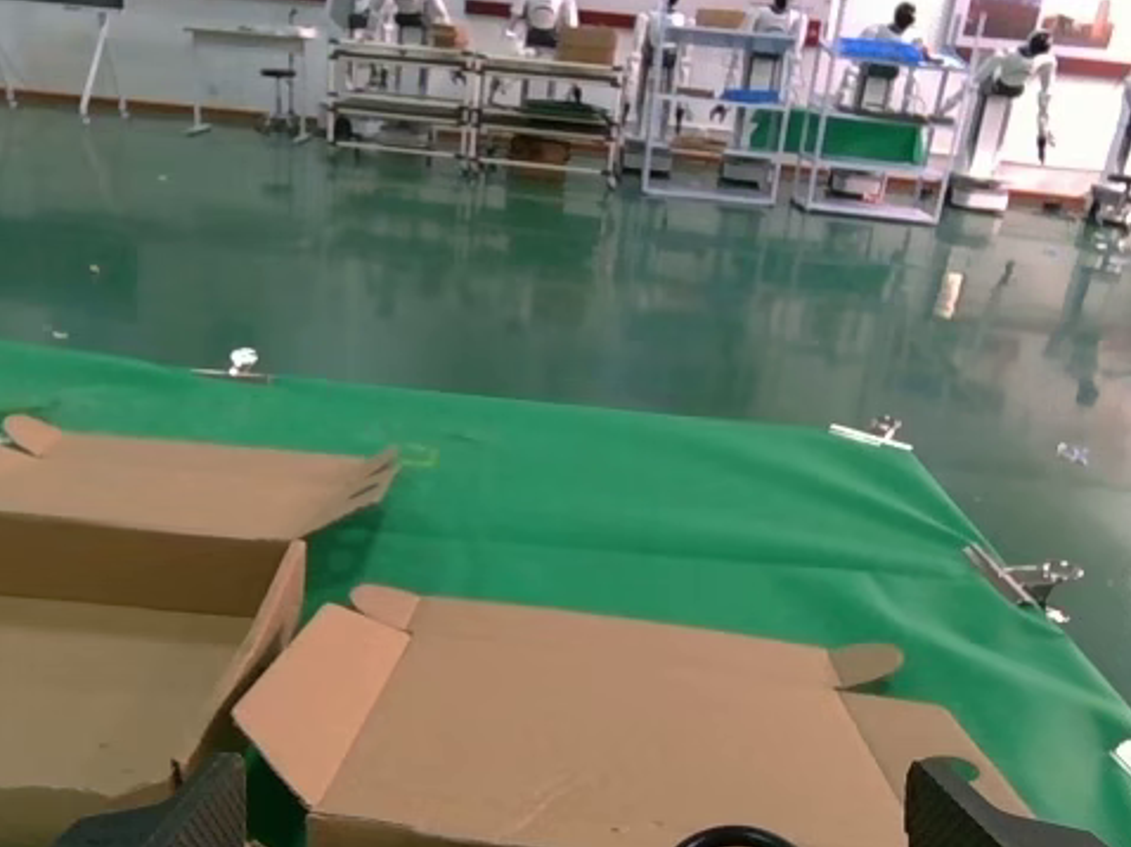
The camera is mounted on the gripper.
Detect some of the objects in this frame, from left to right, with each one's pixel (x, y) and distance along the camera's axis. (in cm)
white table: [292, 39], 634.7 cm
metal rack: [448, 124], 626.4 cm
metal rack: [604, 126], 614.3 cm
metal rack: [753, 178], 626.1 cm
white humanoid robot: [999, 79], 595.2 cm
metal clamp: [1025, 585], 62.6 cm

